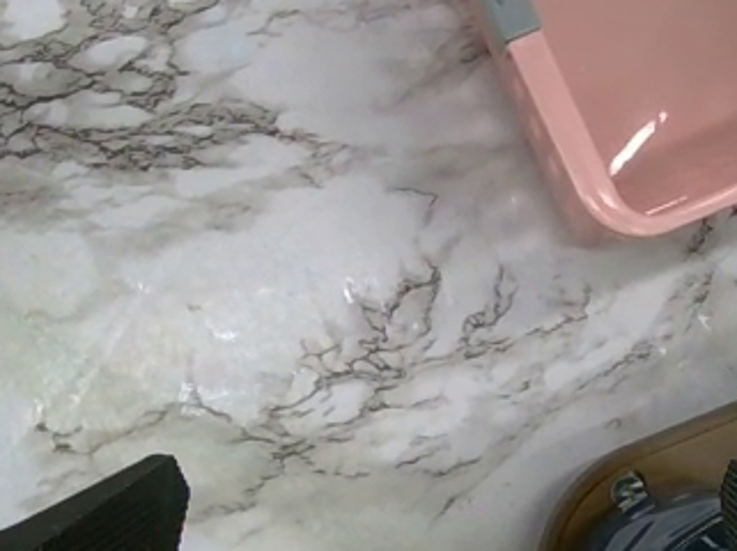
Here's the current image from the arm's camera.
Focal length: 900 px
sideways move to the tray at (710, 14) ... Right by 8.9 centimetres.
forward distance from the gripper tips along the approach axis to the tray at (710, 14) ... 23.6 centimetres.
